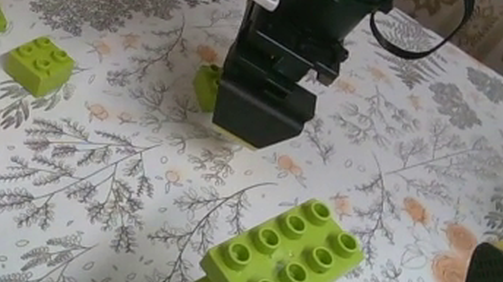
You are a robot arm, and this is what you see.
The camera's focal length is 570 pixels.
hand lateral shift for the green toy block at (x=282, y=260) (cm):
right by 4
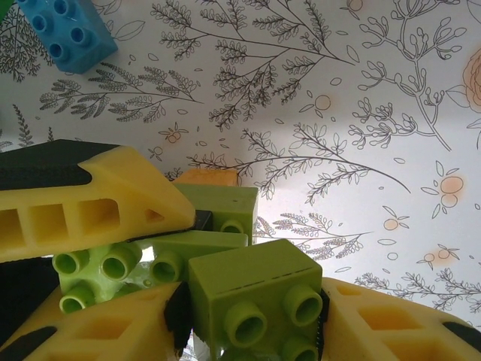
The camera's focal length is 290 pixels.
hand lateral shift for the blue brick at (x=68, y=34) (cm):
left by 10
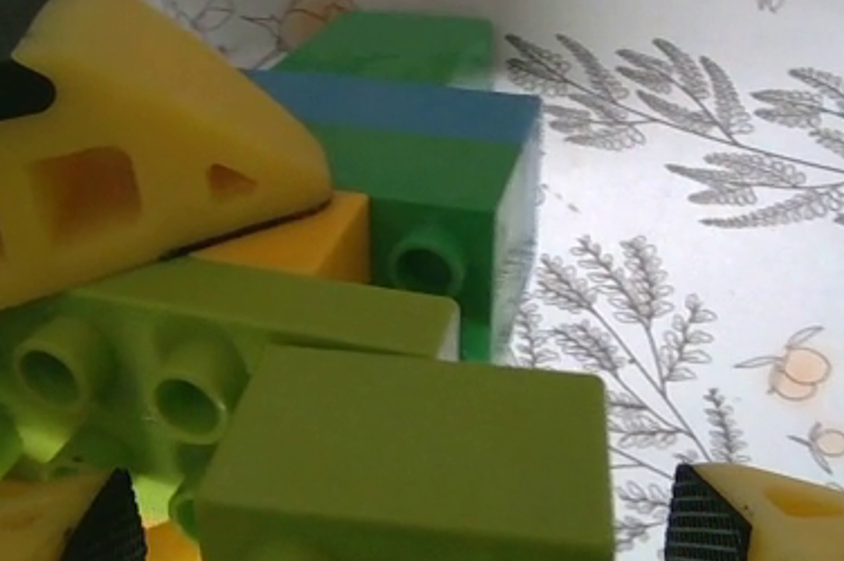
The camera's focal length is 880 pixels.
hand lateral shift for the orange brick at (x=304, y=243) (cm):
left by 1
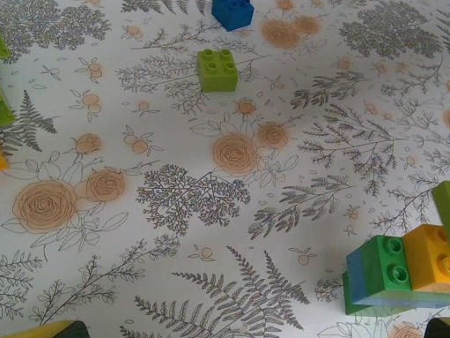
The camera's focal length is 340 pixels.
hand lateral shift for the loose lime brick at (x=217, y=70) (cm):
left by 3
